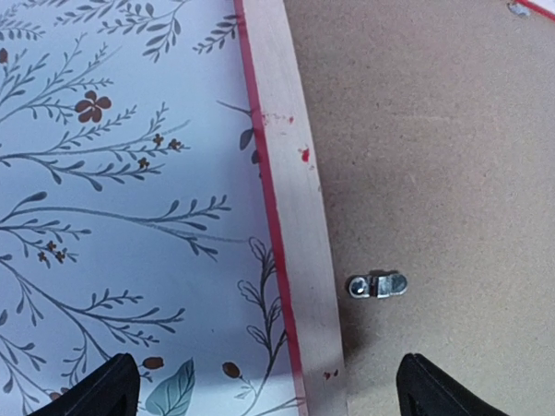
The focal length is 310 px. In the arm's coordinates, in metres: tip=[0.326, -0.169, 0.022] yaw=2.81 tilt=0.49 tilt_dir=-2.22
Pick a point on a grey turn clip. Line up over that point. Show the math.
Grey turn clip: pixel (363, 286)
Where the gripper would land: (259, 351)
Gap right in the image: about 0.038 m
Gap up in the image: about 0.026 m
Image right, in the arm's axes = (cos(yaw), sin(yaw)) = (cos(2.81), sin(2.81)) = (-0.946, 0.326)
Image up, in the arm's axes = (-sin(yaw), cos(yaw)) = (-0.326, -0.946)
Move = gap right * image right + gap up * image up = 0.038 * (-0.946, 0.326) + 0.026 * (-0.326, -0.946) = (-0.044, -0.012) m
Goal = tip + move = (0.326, -0.169) + (-0.044, -0.012) = (0.282, -0.181) m
Length of the move = sqrt((-0.044)^2 + (-0.012)^2) = 0.046 m
Already lined up (within 0.02 m)? 0.046 >= 0.02, so no
